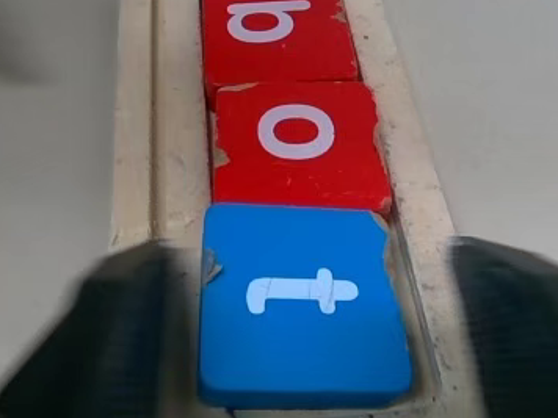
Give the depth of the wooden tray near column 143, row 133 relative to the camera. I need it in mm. Approx. 121 mm
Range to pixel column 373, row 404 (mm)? Approx. 89 mm
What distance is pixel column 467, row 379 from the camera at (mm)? Approx. 94 mm
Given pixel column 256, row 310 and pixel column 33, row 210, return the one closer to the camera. Pixel column 256, row 310
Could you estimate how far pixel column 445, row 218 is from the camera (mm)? Approx. 111 mm
